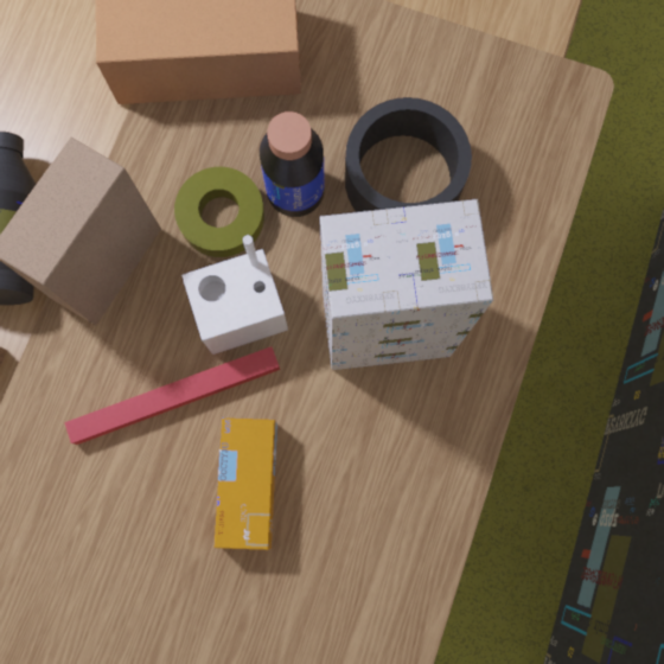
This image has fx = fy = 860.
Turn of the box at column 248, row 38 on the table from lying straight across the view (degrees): 4
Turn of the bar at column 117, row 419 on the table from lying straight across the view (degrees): 21
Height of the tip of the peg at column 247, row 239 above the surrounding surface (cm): 5.5
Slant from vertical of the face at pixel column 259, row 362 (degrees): 90
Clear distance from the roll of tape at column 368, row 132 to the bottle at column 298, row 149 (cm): 1.7
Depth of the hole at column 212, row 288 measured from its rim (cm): 1.8
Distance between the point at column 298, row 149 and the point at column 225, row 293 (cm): 11.5
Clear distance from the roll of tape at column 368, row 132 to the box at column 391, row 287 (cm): 4.1
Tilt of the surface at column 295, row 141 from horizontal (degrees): 0
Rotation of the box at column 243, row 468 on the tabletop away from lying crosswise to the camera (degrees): 88
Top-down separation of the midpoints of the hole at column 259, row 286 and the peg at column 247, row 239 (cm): 1.8
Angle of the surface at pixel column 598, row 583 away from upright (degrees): 0
